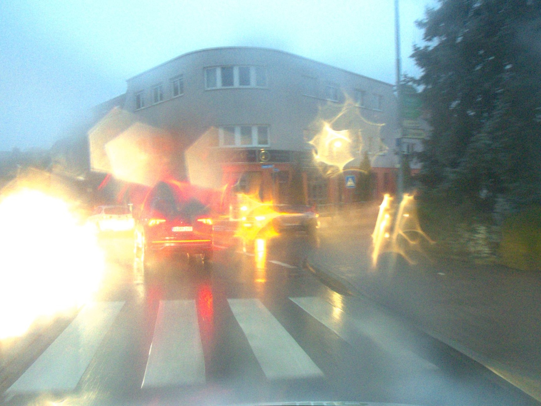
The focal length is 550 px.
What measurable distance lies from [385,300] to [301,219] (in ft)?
59.8

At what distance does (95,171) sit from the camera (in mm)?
49411

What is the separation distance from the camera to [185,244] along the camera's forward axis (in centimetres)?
1337

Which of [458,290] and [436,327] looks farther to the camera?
[458,290]

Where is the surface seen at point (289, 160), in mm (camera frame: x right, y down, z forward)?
(1266, -2609, 35472)

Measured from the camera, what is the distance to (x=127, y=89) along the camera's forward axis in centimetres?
4255

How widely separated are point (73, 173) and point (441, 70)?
183 feet

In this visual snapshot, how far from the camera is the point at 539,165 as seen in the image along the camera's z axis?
1391 cm

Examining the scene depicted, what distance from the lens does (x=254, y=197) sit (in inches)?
1425

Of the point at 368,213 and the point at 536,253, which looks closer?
the point at 536,253

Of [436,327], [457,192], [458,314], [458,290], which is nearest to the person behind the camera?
[436,327]

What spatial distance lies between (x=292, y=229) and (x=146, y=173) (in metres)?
18.1

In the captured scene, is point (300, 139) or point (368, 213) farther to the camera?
point (368, 213)

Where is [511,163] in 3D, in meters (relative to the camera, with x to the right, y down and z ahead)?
(6.18, -0.95, 13.70)

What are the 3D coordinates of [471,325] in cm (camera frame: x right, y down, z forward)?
(247, 143, 658)

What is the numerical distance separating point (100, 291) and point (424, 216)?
1052 cm

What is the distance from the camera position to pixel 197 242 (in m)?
13.5

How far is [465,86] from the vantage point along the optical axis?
576 inches

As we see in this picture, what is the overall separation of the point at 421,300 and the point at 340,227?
2864cm

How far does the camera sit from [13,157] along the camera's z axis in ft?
28.0

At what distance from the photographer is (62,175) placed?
6197 centimetres

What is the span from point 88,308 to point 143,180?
3500cm

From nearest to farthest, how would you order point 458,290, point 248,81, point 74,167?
point 458,290 < point 248,81 < point 74,167
